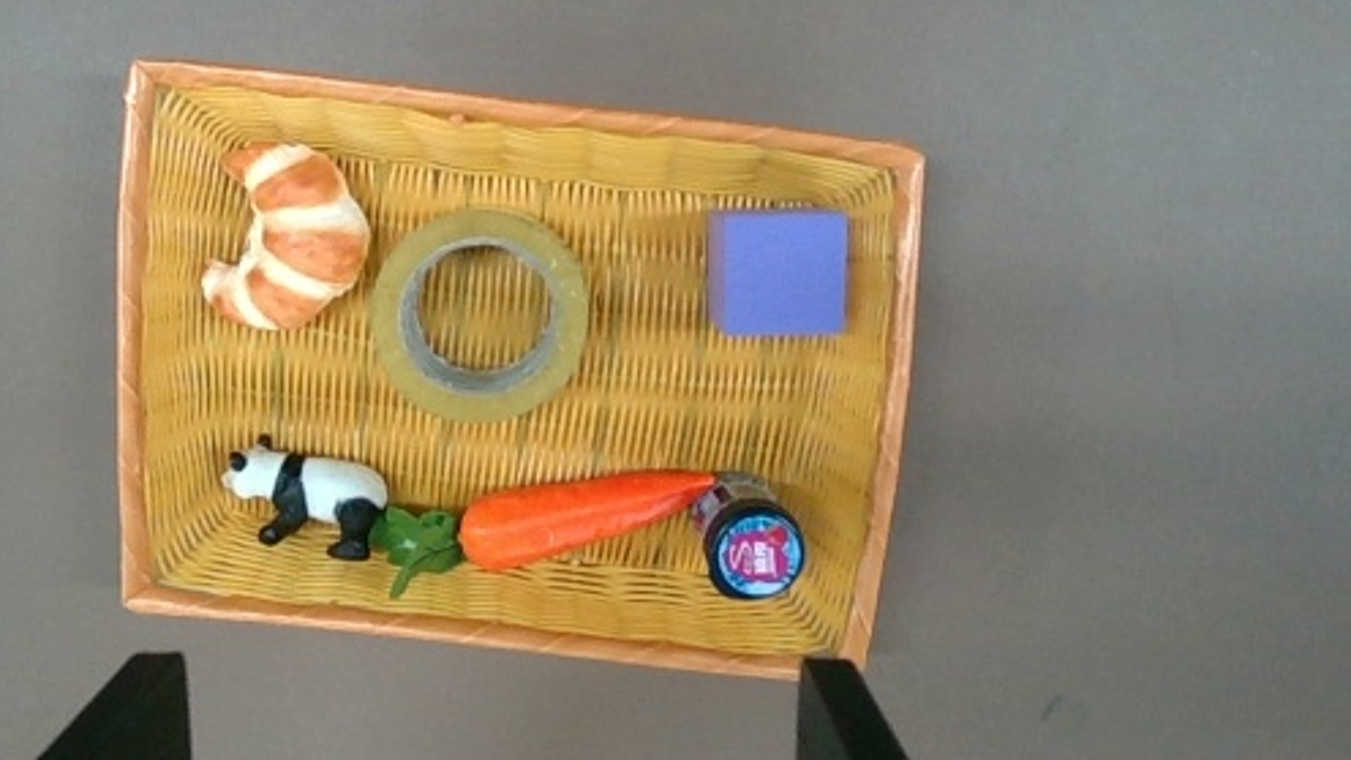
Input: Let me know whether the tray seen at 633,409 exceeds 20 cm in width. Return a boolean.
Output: True
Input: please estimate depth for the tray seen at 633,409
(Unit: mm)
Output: 596
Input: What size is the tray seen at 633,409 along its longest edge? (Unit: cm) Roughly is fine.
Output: 40
